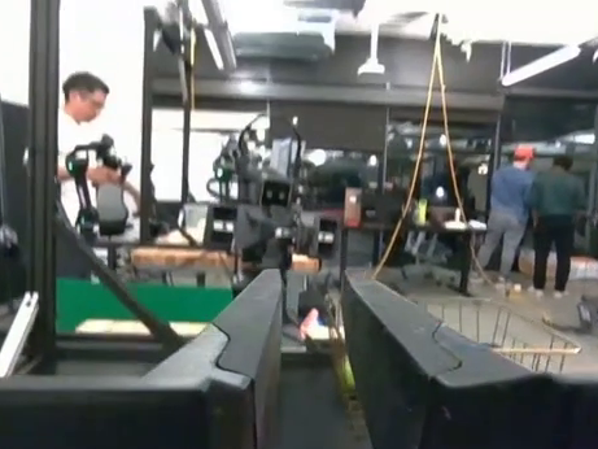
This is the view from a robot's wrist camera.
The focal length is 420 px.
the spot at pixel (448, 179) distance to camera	4.690 meters
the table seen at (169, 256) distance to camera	1.692 meters
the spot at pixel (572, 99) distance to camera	4.757 meters
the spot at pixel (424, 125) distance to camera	4.622 meters
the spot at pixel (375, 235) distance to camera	4.222 meters
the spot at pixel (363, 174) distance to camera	4.602 meters
